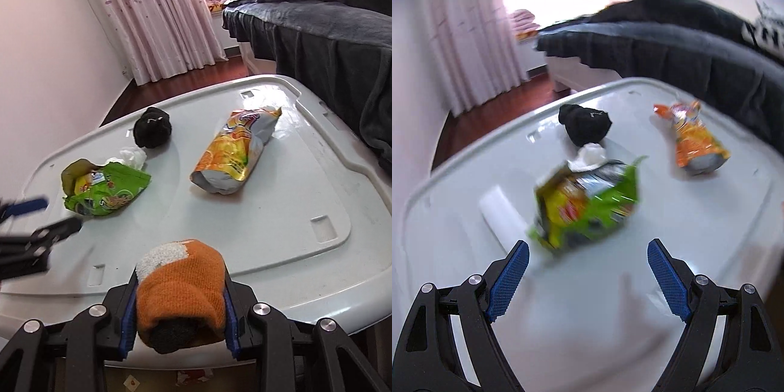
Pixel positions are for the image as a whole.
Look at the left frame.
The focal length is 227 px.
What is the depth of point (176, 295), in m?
0.079
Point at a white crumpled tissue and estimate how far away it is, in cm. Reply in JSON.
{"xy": [133, 157], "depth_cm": 29.6}
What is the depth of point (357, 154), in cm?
19.1
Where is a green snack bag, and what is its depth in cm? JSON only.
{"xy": [105, 193], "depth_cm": 25.7}
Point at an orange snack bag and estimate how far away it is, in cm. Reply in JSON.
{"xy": [234, 153], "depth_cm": 21.1}
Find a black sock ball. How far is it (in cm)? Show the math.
Location: (153, 128)
Edges: (133, 128), (172, 128)
Size in pixels = 172 - 133 = 39 px
Physical size ≈ 5.8 cm
Depth = focal length × physical size / size in pixels = 227 × 5.8 / 39 = 33.8 cm
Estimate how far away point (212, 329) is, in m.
0.078
